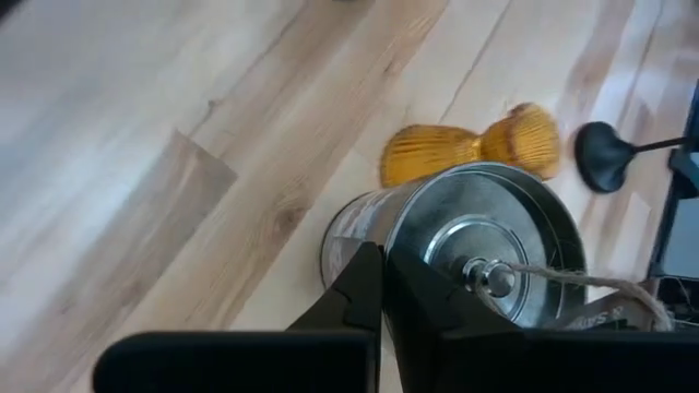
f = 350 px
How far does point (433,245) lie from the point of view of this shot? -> ~0.120 metres
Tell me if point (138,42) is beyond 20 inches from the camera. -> no
